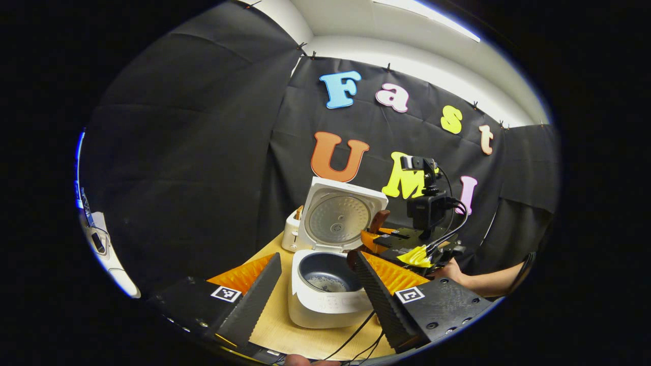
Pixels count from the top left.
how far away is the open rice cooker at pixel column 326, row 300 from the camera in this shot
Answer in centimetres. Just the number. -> 23.3
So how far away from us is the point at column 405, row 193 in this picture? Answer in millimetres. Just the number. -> 862
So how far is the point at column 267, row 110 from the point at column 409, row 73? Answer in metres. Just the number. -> 0.990
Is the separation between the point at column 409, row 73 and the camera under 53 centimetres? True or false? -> false
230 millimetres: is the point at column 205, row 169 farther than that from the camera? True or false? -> true
